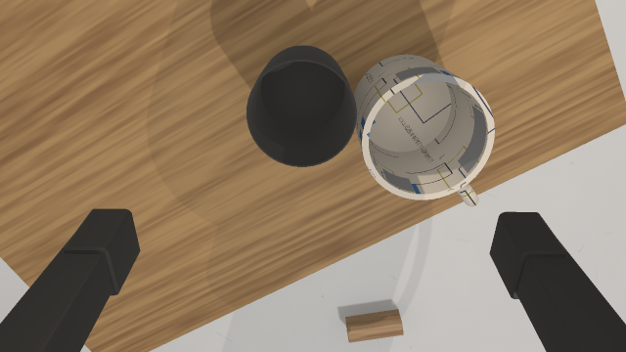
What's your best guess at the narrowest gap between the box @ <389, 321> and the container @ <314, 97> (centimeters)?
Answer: 19.3
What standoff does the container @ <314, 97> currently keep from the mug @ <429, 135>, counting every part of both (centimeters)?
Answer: 0.4
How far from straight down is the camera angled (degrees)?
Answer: 23
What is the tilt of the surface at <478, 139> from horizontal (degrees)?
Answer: 89
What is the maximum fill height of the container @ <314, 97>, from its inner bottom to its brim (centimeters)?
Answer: 7.4
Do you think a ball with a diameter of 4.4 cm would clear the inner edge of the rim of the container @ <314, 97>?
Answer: yes
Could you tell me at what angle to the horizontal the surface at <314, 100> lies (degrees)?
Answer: 0
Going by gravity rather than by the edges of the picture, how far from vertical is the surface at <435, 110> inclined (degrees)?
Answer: 90
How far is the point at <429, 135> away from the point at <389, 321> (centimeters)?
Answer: 18.2
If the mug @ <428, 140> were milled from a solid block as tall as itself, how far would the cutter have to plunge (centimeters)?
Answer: 8.0
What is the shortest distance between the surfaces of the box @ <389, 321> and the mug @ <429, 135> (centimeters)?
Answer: 14.5
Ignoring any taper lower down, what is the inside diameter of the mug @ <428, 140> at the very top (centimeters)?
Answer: 7.6
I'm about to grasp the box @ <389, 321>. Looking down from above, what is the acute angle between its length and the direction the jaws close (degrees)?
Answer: 10
